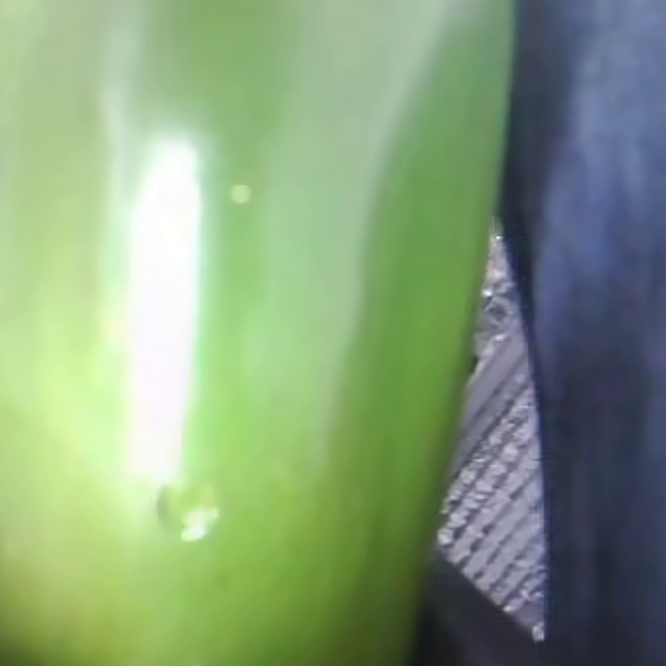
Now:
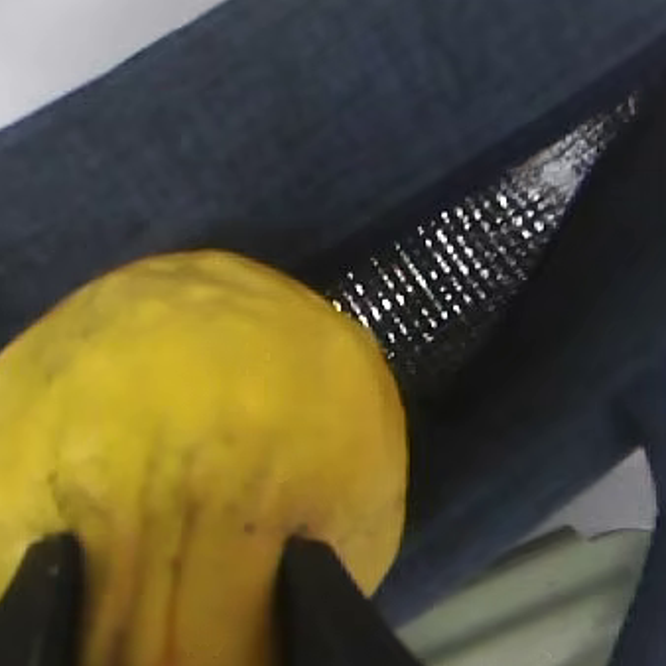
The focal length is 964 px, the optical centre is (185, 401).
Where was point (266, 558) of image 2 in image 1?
moved
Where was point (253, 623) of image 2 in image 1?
moved
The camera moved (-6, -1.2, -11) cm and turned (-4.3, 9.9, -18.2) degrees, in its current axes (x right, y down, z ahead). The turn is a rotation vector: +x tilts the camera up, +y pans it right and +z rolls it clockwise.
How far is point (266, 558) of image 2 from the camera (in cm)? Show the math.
Same point in image 1: it moved, so can't triangulate
Depth by eye ≈ 11.0 cm
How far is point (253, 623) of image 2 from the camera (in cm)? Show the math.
Same point in image 1: it moved, so can't triangulate
Depth by eye ≈ 10.5 cm
